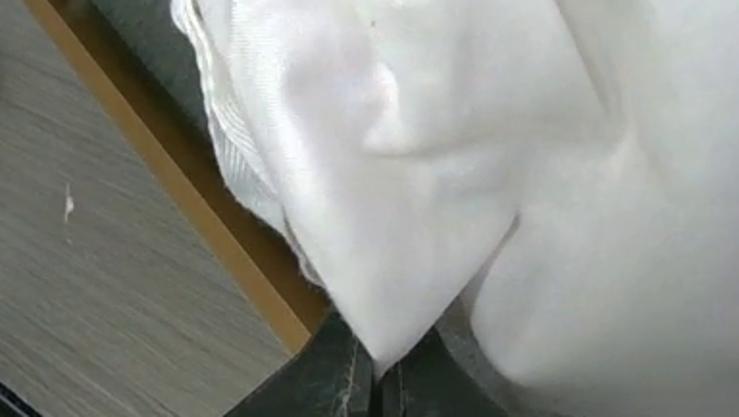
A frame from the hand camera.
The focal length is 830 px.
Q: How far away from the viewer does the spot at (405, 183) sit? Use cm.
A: Looks like 10.7 cm.
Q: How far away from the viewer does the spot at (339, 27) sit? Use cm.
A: Around 10.3 cm.
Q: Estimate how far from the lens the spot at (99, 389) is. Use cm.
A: The camera is 42.0 cm from the spot at (99, 389).
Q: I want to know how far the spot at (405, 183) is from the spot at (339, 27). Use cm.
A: About 2.1 cm.
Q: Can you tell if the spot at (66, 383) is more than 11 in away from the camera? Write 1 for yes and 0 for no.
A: 1
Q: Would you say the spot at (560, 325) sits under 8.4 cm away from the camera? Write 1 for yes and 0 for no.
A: 0
